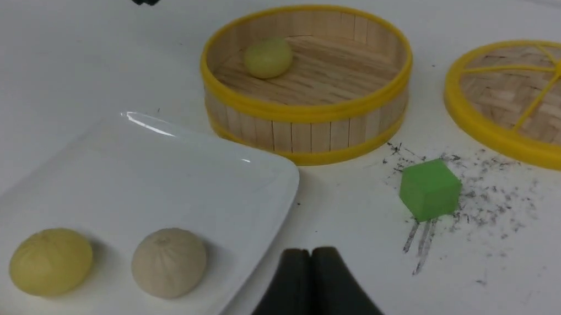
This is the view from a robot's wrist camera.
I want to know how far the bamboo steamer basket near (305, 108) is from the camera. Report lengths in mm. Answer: Roughly 442 mm.
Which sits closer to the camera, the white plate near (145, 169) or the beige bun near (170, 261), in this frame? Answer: I'd say the beige bun.
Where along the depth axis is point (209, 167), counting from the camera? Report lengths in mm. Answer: Close to 482 mm.
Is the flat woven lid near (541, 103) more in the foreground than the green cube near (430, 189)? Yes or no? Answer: No.
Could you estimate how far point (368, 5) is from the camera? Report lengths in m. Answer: Roughly 0.756 m.
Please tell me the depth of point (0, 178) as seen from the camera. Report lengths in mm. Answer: The depth is 503 mm.
